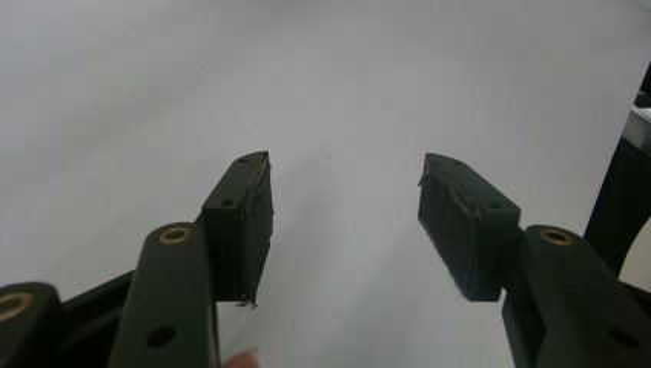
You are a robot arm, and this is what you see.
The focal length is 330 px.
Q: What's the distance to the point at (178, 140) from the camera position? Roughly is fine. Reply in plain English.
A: The range from the camera to the point at (178, 140) is 15 centimetres.
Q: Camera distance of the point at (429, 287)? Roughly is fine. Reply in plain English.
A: The point at (429, 287) lies at roughly 16 centimetres from the camera.
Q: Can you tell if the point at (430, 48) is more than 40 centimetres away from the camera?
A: No
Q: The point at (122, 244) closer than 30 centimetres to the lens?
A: Yes
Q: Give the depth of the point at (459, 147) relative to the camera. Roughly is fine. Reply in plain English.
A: The estimated depth of the point at (459, 147) from the camera is 20 centimetres.
